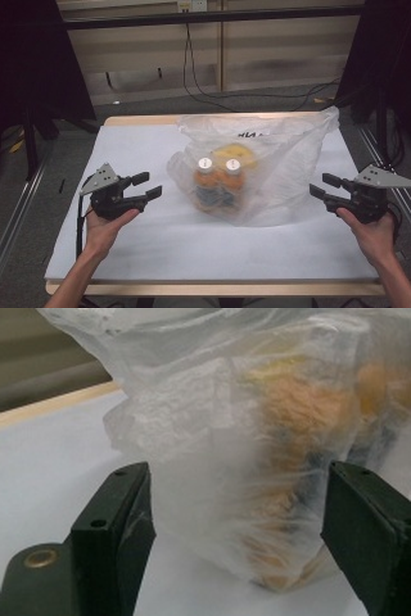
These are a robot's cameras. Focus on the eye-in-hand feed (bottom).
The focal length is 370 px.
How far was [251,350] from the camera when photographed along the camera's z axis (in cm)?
16.9

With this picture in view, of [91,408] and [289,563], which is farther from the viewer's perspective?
[91,408]

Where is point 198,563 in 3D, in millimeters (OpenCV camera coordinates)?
(-5, 71, 254)

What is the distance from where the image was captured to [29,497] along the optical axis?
0.299 m

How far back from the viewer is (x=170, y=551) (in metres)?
0.261

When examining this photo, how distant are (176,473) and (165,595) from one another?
10.5 cm

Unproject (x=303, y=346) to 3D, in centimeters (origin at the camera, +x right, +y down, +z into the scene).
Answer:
(4.5, -5.3, 16.6)

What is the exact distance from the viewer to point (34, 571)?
0.206 ft

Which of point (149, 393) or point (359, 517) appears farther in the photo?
point (149, 393)

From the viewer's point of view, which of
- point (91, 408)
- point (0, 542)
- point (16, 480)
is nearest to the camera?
point (0, 542)

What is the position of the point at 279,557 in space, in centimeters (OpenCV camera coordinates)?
(4.0, 5.2, 19.7)

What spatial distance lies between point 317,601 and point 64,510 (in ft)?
0.653

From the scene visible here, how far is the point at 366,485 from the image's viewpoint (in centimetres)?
8.9

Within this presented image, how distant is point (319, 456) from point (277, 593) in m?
0.112

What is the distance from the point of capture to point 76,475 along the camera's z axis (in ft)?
1.078

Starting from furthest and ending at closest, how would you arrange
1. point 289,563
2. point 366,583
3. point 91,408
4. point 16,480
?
point 91,408 → point 16,480 → point 289,563 → point 366,583

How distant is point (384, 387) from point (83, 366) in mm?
2178

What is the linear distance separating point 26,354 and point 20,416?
1.273 meters

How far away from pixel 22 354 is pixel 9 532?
148.8 cm

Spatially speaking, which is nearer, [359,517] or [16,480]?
[359,517]

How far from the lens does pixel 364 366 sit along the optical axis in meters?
0.173

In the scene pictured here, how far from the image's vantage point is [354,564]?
0.087m

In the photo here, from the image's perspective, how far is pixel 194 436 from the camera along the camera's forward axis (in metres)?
0.158
